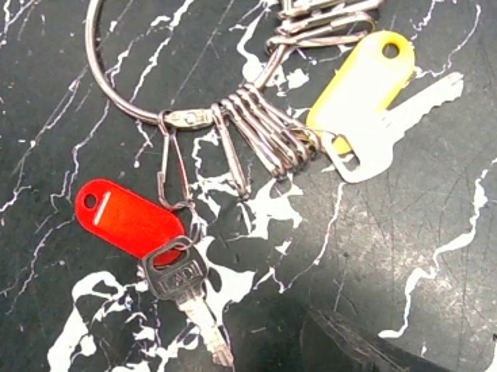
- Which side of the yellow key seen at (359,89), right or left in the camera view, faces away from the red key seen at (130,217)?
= right
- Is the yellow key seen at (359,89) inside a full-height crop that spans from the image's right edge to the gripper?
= yes
